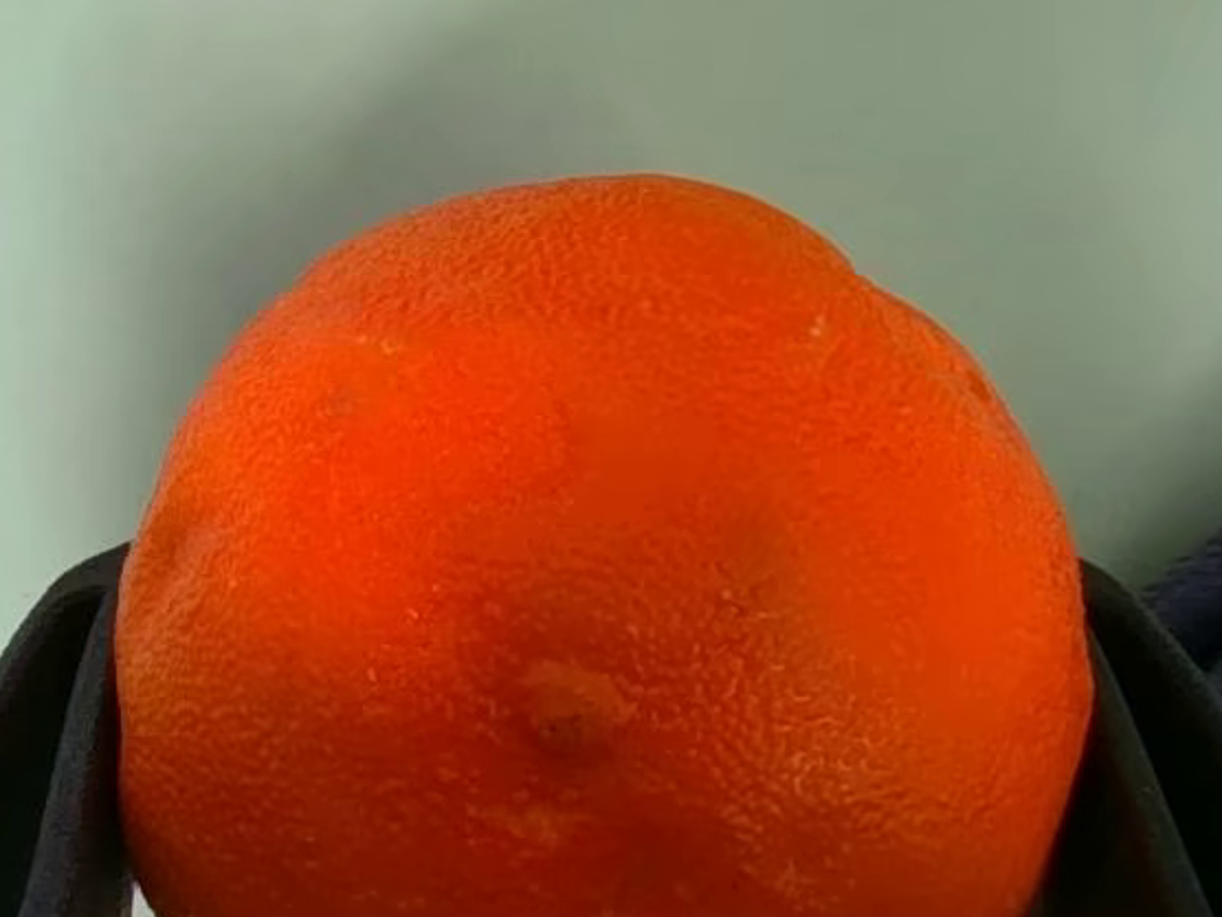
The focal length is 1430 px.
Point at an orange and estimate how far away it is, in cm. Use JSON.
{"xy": [603, 636], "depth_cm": 8.1}
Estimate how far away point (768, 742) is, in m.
0.081
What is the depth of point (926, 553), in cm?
8.4
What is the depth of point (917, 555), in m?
0.084
